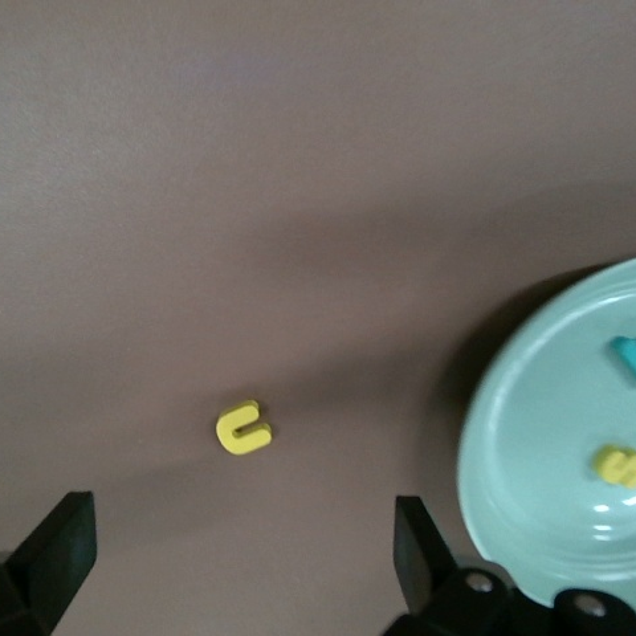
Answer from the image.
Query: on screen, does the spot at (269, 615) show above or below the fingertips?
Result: Below.
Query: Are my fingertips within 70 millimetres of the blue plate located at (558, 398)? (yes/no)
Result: No.
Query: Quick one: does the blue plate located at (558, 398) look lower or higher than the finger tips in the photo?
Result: Higher.
